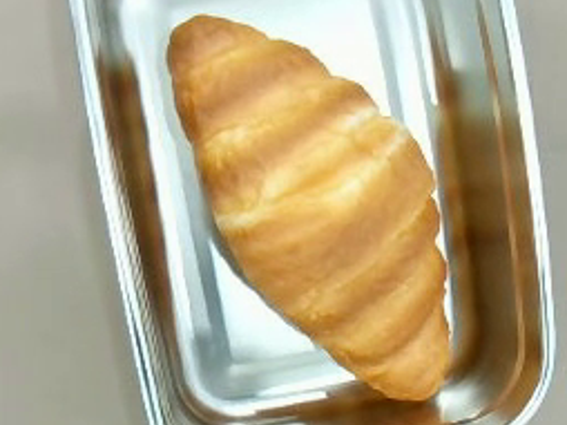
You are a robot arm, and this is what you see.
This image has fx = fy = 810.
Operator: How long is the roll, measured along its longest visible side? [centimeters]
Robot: 13.6cm
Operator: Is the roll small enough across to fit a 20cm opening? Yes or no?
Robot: yes
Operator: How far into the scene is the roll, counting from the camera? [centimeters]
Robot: 24.9cm
